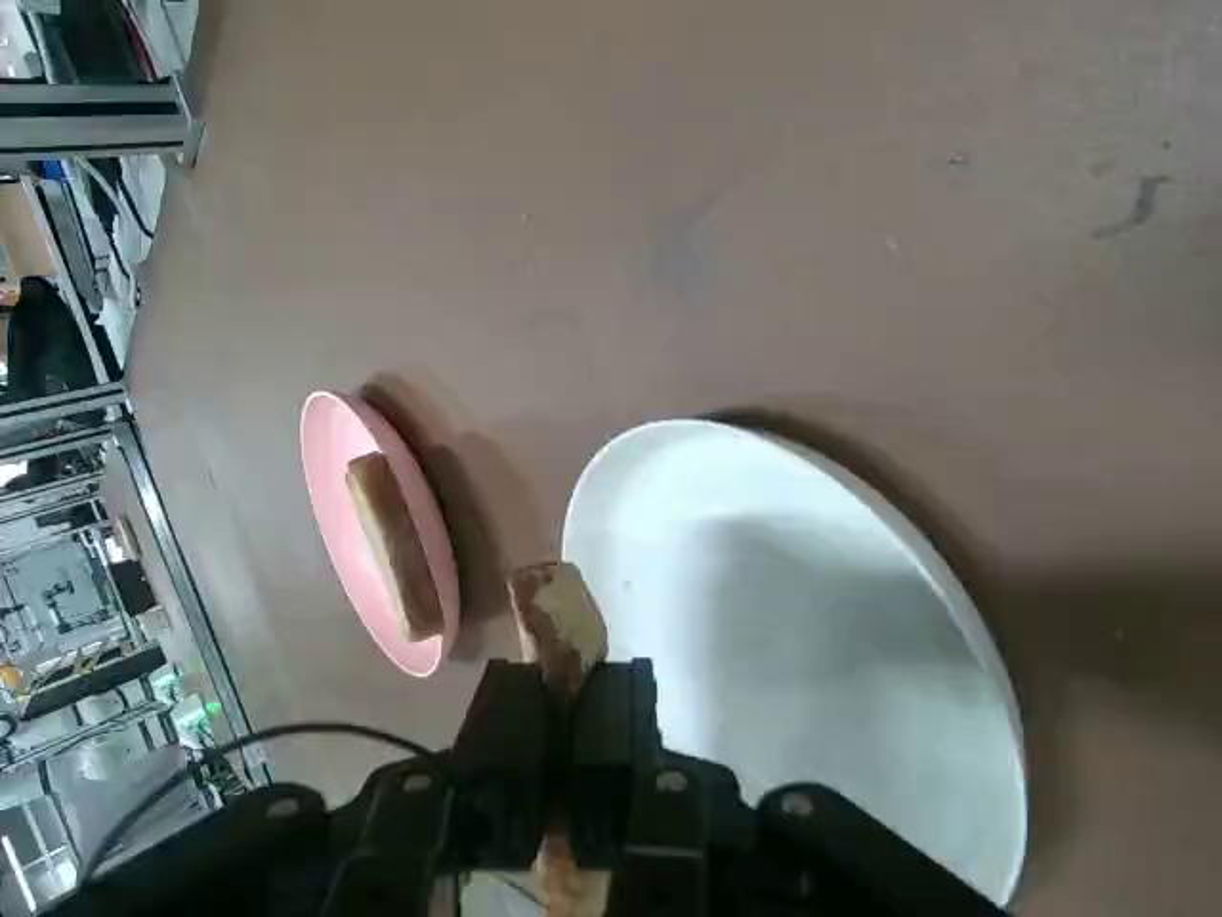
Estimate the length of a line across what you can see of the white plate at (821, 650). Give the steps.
Physical size ≈ 16.9 cm
Edge pixels: (577, 484), (1026, 792)
Size in the image = √((1026 - 577)² + (792 - 484)²) = 544 px
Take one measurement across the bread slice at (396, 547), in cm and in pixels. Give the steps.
Physical size ≈ 9.9 cm
Edge pixels: (362, 458), (430, 634)
Size in the image = √((430 - 362)² + (634 - 458)²) = 189 px
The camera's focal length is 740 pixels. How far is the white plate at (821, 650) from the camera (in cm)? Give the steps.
Distance from the camera = focal length × physical size / size in the image = 740 × 16.9 / 544 = 23.0 cm
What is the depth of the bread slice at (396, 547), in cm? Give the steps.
Distance from the camera = focal length × physical size / size in the image = 740 × 9.9 / 189 = 38.8 cm
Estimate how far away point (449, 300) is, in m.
0.36
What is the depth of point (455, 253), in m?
0.34
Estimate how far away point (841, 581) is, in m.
0.21
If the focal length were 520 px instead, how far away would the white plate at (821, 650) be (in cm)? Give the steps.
Distance from the camera = focal length × physical size / size in the image = 520 × 16.9 / 544 = 16.2 cm
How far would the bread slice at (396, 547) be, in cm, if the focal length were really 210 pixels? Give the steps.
Distance from the camera = focal length × physical size / size in the image = 210 × 9.9 / 189 = 11.0 cm
